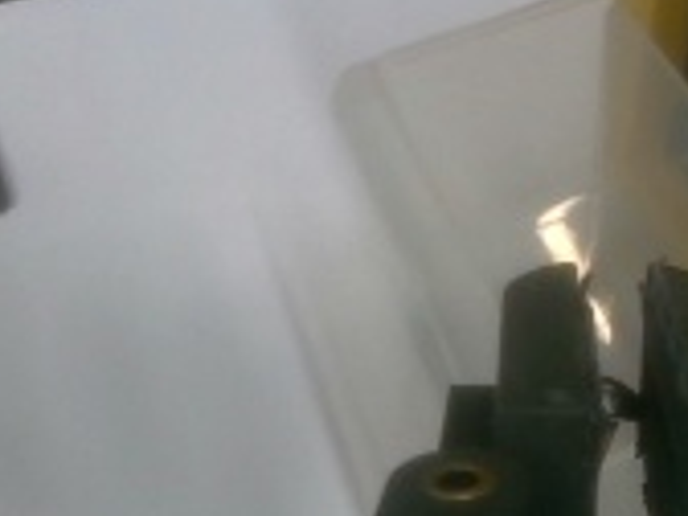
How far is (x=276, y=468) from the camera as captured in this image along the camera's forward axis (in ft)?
0.897

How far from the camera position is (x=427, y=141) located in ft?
0.814

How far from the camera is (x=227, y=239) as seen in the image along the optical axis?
1.064 ft

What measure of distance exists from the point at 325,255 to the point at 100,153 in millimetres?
100

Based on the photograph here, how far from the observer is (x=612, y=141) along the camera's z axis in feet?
0.838

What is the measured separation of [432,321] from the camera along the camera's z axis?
0.959ft

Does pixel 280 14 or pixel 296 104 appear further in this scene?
pixel 280 14

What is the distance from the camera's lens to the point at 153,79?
14.75 inches

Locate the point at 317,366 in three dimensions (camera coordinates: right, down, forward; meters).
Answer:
(-0.007, 0.035, 0.291)

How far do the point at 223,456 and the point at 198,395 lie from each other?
0.075 feet

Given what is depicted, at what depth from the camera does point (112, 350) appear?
307 millimetres

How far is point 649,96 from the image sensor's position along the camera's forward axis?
225 millimetres

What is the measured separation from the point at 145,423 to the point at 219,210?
0.269 feet

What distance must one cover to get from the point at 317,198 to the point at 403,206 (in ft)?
0.435

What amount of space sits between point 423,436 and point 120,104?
0.185 meters

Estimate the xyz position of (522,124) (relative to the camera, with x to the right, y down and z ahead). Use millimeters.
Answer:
(52, -39, 254)

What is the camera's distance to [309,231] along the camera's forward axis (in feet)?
1.054

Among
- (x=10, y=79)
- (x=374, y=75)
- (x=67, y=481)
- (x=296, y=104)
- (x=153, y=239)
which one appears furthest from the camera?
(x=10, y=79)

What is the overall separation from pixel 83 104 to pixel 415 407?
18.6 centimetres

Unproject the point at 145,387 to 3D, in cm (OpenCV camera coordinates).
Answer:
(-6.0, 4.1, 29.7)

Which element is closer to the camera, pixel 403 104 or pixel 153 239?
pixel 403 104

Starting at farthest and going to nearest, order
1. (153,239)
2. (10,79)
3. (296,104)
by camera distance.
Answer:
(10,79)
(296,104)
(153,239)

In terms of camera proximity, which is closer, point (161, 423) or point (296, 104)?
point (161, 423)
